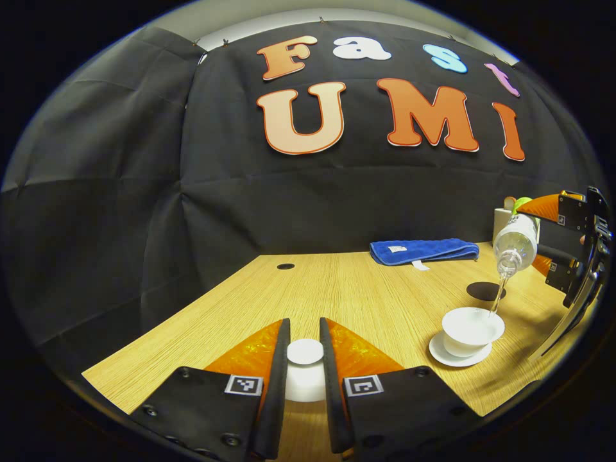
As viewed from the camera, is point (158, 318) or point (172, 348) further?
point (158, 318)

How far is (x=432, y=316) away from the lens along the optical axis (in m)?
0.28

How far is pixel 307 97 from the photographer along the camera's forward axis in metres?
0.58

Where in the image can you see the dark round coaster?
(485, 291)

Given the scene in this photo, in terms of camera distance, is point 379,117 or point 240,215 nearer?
point 379,117

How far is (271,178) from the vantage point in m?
0.67

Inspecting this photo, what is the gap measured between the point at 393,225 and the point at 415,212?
9.7 cm

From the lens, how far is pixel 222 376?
0.201 ft

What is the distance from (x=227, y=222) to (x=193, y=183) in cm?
22.0

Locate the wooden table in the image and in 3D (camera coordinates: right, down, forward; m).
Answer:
(354, 288), at (0.107, 0.149, 0.445)

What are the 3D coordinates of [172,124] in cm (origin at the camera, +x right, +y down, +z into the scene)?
(-49.7, -45.5, 54.0)

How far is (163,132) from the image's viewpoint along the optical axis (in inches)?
20.09

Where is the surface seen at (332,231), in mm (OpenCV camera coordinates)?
(84, 4, 715)

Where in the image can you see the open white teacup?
(471,330)

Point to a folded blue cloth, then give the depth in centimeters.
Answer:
(423, 251), 58.0 centimeters

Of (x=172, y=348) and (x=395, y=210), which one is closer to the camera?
(x=172, y=348)

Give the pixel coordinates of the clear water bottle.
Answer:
[515, 242]

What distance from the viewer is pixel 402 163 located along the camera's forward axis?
60.9cm

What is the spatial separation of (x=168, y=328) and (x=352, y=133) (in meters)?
0.77

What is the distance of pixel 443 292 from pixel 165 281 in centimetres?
80.8

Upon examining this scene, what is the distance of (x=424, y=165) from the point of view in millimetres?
597

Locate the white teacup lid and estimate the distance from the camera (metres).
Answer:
(305, 359), 0.093 metres

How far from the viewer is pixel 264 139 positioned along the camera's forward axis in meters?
0.65
